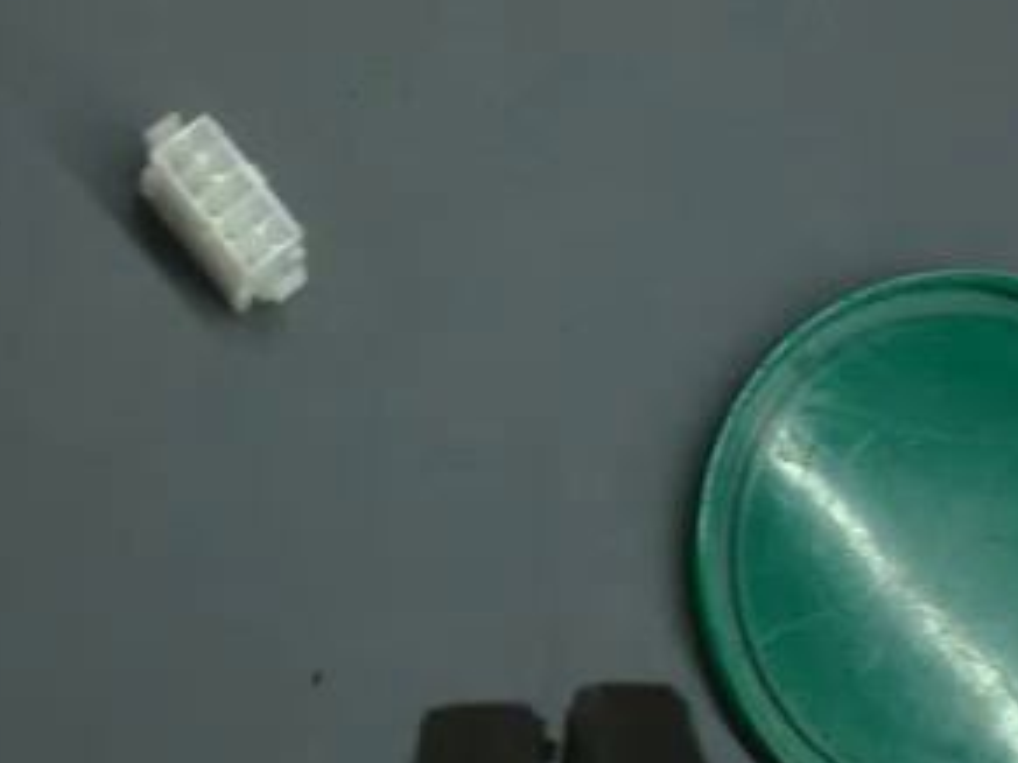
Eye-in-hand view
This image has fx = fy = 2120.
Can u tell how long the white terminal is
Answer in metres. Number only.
0.032
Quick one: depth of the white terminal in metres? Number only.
0.303
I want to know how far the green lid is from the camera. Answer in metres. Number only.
0.319
